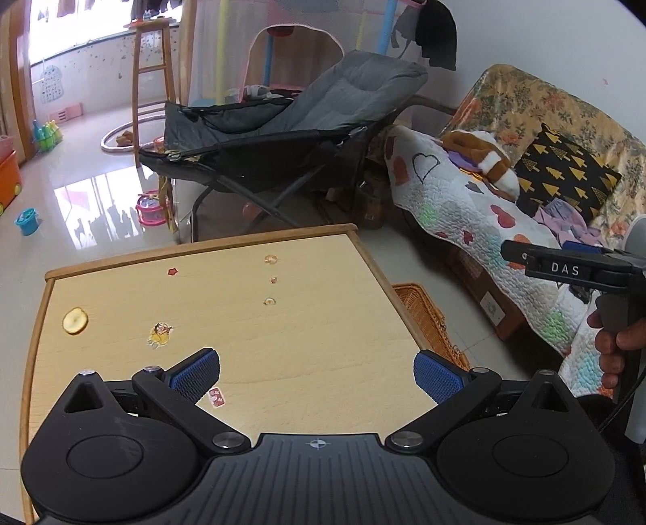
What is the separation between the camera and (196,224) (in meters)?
1.144

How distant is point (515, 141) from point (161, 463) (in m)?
1.432

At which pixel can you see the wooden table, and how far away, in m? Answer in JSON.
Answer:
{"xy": [283, 323], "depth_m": 0.334}

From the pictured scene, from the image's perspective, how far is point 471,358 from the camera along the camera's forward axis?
34.43 inches

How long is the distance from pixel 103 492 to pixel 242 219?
122.5 centimetres

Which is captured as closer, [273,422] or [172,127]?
[273,422]

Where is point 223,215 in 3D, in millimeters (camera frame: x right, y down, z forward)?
(-404, -277, 1211)

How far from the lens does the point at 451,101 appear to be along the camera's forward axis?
1315 millimetres

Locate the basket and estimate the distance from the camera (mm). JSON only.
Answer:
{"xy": [428, 319], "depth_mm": 765}

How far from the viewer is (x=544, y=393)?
7.6cm

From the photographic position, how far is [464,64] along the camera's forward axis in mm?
1169

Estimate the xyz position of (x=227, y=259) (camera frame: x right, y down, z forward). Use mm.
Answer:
(-123, -30, 393)

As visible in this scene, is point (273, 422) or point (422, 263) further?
point (422, 263)

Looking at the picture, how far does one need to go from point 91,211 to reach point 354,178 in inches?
50.83

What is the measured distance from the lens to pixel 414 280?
3.610 feet

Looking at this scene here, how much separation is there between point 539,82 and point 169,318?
60.88 inches

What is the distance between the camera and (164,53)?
1.179 m

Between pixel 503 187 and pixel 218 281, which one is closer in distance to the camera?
pixel 218 281

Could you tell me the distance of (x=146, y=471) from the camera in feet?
0.145
